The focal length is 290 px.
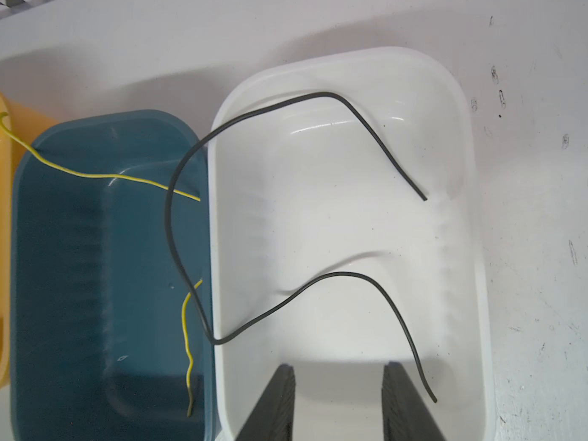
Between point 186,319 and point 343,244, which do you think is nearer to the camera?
point 343,244

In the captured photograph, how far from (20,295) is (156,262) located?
0.301 ft

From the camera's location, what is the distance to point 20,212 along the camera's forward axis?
9.57 inches

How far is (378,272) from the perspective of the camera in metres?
0.21

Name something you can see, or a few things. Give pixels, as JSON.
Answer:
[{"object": "thin yellow cable", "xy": [90, 176]}, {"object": "white tray", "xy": [464, 200]}, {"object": "black cable", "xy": [336, 273]}]

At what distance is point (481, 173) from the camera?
0.20 meters

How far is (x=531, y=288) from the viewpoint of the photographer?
182 mm

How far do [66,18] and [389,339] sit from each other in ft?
1.50

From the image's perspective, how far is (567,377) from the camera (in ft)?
0.56

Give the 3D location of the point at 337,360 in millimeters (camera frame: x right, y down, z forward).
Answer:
(36, 102, 222)

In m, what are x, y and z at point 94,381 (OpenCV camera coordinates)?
(-0.174, 0.133, 0.273)

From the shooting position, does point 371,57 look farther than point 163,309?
No

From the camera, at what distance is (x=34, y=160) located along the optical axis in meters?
0.25

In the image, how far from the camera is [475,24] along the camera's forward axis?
206mm

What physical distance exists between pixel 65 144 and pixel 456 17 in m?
0.33

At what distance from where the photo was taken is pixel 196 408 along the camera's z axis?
257 millimetres

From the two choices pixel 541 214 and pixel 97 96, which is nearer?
pixel 541 214

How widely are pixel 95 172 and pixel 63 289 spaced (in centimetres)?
9.8
